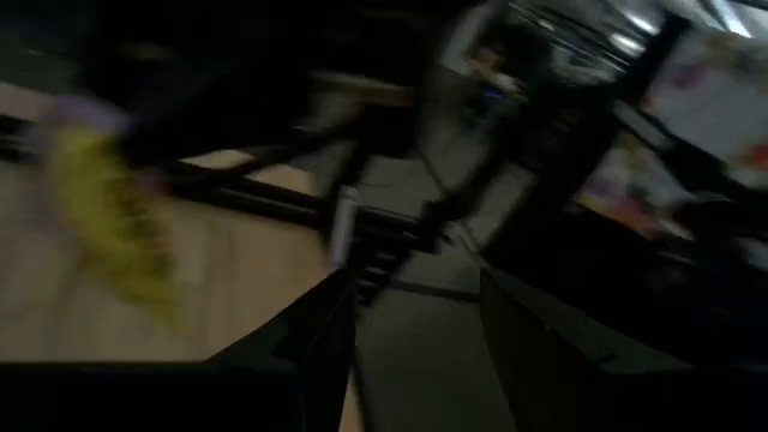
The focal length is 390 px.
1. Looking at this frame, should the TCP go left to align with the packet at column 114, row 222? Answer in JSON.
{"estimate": true}
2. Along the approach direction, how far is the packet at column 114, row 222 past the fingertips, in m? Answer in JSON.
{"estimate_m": 0.04}
